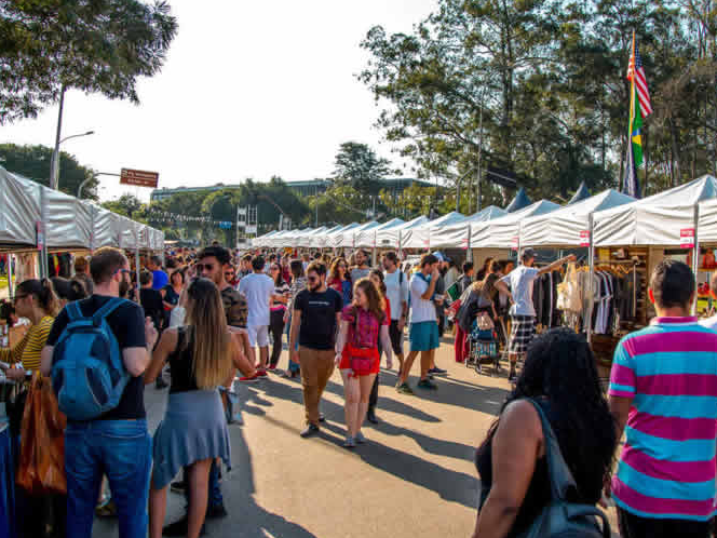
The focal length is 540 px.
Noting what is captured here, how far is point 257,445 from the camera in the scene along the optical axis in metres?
5.69

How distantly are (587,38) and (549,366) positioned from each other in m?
36.1

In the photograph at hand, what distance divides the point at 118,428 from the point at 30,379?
115cm

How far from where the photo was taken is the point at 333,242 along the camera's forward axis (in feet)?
81.3

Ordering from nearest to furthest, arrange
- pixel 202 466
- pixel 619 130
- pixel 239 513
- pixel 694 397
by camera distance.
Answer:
1. pixel 694 397
2. pixel 202 466
3. pixel 239 513
4. pixel 619 130

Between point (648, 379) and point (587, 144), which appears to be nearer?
point (648, 379)

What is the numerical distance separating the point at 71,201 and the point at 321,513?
5410mm

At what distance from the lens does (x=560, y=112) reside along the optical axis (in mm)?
35724

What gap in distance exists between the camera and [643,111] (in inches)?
470

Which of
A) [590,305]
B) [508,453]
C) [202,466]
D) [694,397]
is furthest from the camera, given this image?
[590,305]

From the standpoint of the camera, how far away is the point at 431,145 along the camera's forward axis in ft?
110

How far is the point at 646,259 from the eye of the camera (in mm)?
9968

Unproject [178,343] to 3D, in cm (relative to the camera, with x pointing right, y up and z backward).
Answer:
(-109, -45, -332)

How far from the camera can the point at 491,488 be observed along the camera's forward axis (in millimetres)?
1696

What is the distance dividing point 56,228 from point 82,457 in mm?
4749

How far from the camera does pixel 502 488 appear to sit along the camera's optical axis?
5.41ft

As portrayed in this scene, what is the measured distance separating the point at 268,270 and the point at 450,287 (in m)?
4.65

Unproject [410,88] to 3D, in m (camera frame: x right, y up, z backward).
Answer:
(3.25, 11.05, -32.55)

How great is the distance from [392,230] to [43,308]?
15723 millimetres

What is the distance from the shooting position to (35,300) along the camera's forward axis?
12.4 feet

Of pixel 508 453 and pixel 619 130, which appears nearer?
pixel 508 453

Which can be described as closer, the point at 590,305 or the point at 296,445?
the point at 296,445

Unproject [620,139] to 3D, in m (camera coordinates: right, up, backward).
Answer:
(17.86, 8.78, -35.46)
